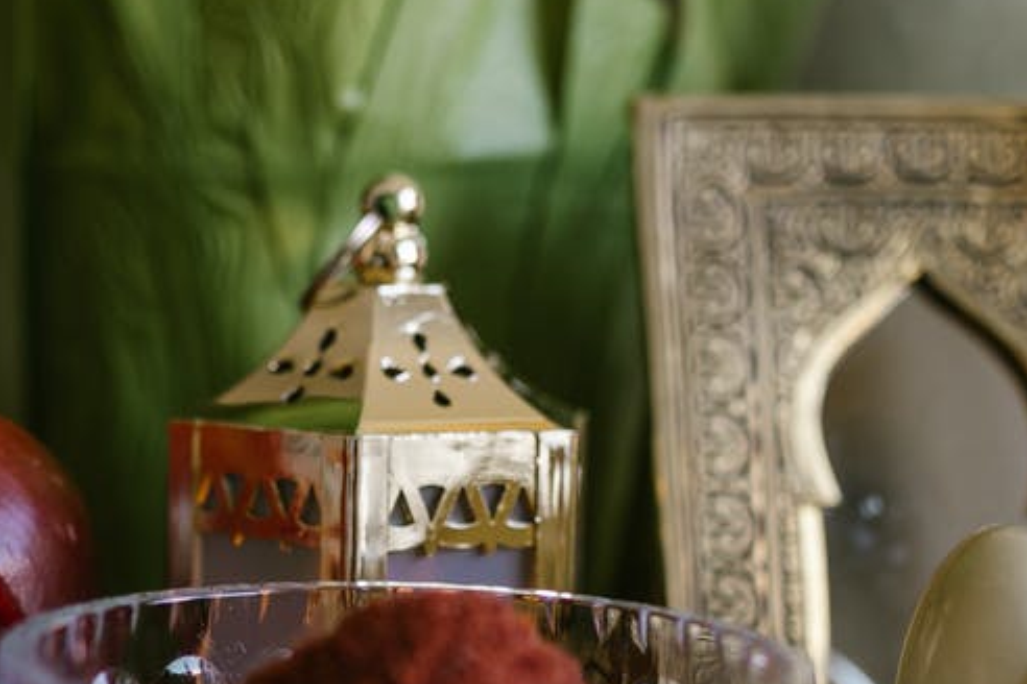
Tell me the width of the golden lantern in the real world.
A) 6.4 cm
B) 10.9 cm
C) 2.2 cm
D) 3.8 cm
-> A)
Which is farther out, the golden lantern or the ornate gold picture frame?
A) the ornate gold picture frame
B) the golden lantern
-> A)
